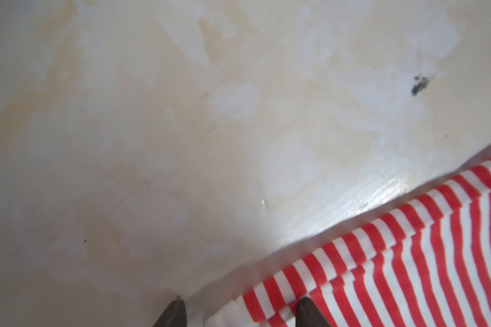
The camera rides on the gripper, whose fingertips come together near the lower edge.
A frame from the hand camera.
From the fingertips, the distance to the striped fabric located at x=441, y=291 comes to 3.9 inches.
